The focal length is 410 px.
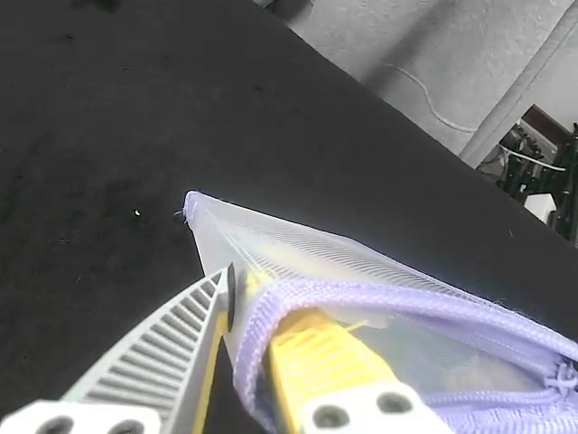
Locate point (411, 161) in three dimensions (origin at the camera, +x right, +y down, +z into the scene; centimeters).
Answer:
(13.2, -4.9, 40.7)

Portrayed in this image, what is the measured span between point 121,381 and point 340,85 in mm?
384

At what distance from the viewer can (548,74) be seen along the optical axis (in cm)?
49.7

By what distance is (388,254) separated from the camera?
0.359 metres

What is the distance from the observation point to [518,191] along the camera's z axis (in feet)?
4.478

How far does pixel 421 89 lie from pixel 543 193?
36.99 inches

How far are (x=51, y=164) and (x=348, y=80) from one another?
0.285 m

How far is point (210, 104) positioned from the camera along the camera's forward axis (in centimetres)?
36.1

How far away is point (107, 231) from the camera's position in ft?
0.963

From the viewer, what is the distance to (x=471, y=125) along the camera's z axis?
590mm

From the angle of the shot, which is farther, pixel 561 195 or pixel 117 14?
pixel 561 195

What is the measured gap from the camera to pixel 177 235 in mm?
307

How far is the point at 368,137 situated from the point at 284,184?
109mm

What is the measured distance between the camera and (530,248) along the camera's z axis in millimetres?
411

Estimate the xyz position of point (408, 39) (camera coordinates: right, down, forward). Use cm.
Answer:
(17.0, -22.2, 53.5)

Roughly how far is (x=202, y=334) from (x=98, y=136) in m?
0.265

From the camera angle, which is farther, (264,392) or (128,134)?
(128,134)

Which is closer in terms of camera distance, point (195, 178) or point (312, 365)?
point (312, 365)

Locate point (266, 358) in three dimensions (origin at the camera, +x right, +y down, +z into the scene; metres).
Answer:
(-0.003, 0.036, 0.101)

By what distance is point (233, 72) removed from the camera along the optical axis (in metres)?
0.382

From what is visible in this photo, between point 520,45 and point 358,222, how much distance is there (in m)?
0.321

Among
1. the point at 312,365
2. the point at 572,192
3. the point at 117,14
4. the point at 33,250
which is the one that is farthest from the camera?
the point at 572,192

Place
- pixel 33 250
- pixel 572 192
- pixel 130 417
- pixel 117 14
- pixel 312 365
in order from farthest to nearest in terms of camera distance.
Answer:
1. pixel 572 192
2. pixel 117 14
3. pixel 33 250
4. pixel 312 365
5. pixel 130 417
